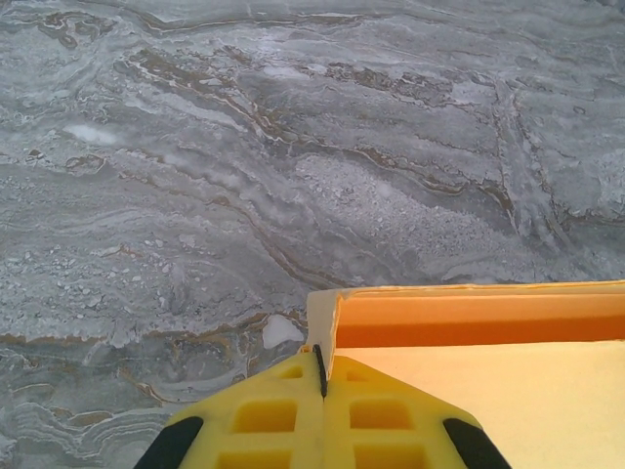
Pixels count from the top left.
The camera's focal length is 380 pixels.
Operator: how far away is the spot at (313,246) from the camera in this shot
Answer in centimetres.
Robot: 23.8
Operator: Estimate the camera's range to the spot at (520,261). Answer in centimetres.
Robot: 26.4
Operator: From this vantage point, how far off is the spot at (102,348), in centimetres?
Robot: 18.5
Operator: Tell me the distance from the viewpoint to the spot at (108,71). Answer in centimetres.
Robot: 28.3
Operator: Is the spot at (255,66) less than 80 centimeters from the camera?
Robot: Yes.
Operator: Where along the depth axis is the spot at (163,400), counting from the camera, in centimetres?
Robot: 17.8
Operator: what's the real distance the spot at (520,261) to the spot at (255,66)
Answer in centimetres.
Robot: 25.5
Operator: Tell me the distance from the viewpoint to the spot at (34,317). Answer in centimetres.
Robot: 18.6
